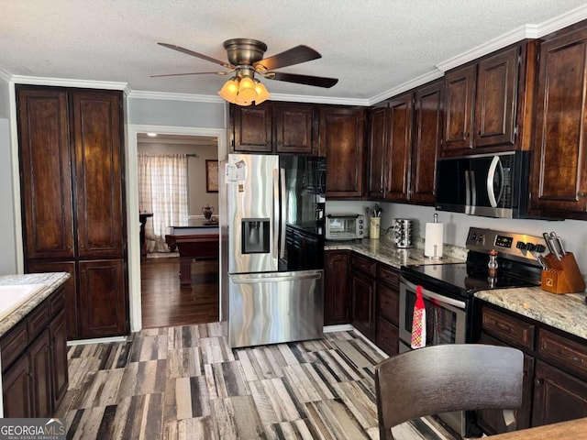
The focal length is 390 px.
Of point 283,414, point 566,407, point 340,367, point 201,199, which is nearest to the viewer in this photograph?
point 566,407

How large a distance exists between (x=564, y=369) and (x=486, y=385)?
2.67ft

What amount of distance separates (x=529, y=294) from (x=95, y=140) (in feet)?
11.8

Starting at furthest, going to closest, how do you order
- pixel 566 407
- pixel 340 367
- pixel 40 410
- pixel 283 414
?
pixel 340 367 > pixel 283 414 > pixel 40 410 > pixel 566 407

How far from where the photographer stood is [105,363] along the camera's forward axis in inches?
131

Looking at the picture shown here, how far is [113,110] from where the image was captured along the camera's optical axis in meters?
3.59

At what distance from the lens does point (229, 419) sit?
2549mm

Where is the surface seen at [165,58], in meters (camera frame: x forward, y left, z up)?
(2.78, 0.91, 1.15)

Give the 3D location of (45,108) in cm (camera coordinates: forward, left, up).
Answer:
(344, 218, 98)

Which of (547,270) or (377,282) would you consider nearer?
(547,270)

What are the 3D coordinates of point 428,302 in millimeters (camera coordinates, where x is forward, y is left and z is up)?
(2637, -912, -553)

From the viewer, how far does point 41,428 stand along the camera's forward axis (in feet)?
6.65

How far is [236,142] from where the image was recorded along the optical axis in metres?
3.77

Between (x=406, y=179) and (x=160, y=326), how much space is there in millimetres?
2959

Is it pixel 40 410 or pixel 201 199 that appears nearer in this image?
pixel 40 410

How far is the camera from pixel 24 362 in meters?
1.93

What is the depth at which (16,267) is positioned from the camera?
11.0 feet

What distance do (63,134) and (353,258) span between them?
2.94 metres

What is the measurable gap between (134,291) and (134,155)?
1.40 metres

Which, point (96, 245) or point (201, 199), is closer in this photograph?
point (96, 245)

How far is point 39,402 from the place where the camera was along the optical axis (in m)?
2.13

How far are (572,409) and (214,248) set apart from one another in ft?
15.4

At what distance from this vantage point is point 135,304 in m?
4.07
